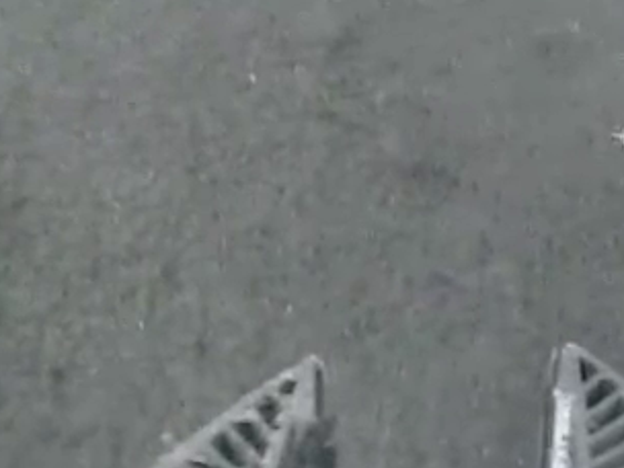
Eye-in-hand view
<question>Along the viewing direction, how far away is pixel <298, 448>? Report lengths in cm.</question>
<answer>12.0 cm</answer>
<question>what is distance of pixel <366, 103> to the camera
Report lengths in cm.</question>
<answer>22.3 cm</answer>
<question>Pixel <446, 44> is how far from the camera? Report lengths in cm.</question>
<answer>22.8 cm</answer>
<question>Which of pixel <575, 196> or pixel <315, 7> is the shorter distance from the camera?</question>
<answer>pixel <575, 196></answer>
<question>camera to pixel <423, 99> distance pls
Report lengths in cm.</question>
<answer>22.1 cm</answer>
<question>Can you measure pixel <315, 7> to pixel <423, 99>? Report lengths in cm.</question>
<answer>4.1 cm</answer>
